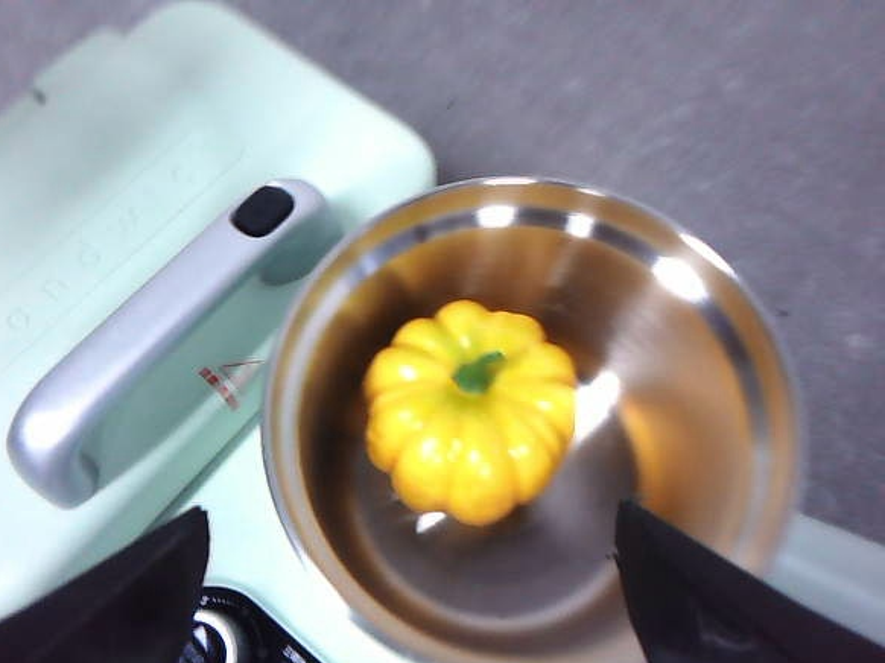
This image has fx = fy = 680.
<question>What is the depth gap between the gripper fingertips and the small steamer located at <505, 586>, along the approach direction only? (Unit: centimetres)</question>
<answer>9.8 cm.</answer>
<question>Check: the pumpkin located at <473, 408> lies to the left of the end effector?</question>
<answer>No.</answer>
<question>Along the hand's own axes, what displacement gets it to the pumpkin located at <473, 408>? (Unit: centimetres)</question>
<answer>Right 2.1 cm; down 2.8 cm; forward 10.9 cm.</answer>
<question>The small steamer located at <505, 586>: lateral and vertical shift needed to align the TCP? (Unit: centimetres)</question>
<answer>Right 3.4 cm; down 9.3 cm.</answer>
